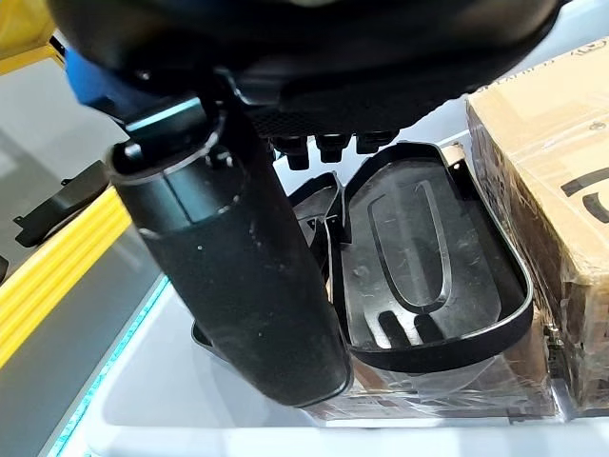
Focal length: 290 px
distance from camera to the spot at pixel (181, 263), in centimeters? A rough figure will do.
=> About 6 cm from the camera.
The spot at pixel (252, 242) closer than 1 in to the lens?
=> no
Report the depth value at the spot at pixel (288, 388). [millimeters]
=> Roughly 79 mm from the viewpoint.
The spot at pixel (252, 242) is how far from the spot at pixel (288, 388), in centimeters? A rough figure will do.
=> Just about 5 cm.
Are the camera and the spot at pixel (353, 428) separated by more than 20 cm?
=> no
